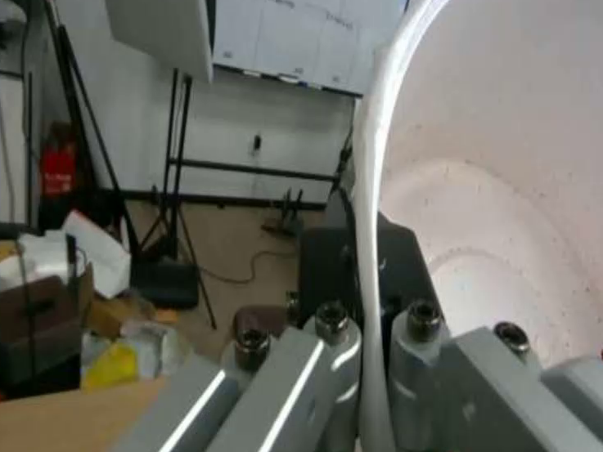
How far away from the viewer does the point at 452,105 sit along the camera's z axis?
7.96 inches

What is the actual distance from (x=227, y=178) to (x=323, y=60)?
98.3cm

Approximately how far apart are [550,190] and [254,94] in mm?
2831

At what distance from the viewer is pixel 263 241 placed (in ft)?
9.678

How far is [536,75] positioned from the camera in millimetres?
197

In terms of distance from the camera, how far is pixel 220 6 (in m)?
2.469

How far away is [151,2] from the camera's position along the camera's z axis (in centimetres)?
142.9

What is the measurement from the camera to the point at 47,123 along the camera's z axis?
7.973ft

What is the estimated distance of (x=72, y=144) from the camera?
7.994 ft

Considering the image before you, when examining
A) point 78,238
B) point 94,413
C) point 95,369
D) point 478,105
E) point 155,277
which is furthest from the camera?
point 155,277

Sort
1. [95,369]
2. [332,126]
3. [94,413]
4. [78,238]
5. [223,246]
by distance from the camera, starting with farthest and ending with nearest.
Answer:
1. [332,126]
2. [223,246]
3. [78,238]
4. [95,369]
5. [94,413]

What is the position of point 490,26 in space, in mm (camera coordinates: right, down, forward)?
(88, -69, 180)

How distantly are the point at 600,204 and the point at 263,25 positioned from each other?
2.630 metres

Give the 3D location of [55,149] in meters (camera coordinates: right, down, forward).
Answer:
(-1.401, -0.329, 2.293)

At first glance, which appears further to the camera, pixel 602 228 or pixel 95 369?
pixel 95 369

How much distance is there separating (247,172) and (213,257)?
0.730m

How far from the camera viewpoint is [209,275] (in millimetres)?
2456

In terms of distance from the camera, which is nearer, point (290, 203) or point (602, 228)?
point (602, 228)

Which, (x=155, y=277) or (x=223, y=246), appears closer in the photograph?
(x=155, y=277)

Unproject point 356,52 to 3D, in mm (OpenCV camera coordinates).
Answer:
(425, -1006, 3055)

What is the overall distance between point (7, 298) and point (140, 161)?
2103 mm

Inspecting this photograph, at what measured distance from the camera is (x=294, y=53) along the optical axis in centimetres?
277.2

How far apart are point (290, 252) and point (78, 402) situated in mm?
2398
